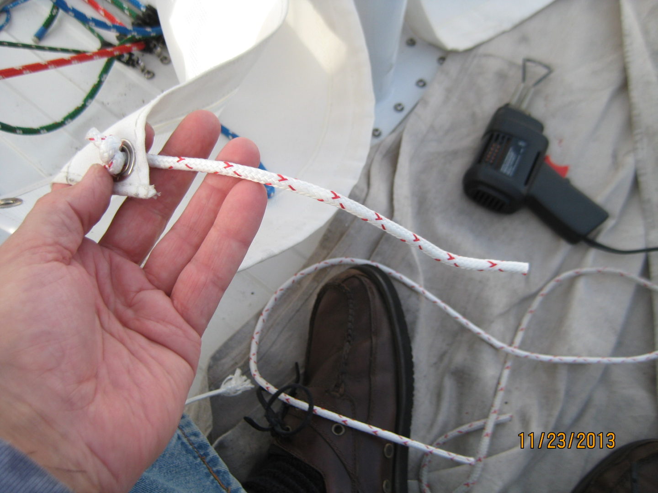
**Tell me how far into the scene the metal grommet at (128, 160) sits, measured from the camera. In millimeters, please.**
About 249mm from the camera.

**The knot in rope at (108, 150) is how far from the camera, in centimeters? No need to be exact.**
I'd estimate 24cm.

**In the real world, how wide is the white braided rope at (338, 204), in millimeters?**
6mm or so.

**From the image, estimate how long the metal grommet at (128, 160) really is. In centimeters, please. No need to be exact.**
I make the metal grommet at (128, 160) about 2cm.

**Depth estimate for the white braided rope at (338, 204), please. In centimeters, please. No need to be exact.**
Roughly 25cm.

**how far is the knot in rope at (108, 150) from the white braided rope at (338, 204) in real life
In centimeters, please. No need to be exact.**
Roughly 12cm in a straight line.

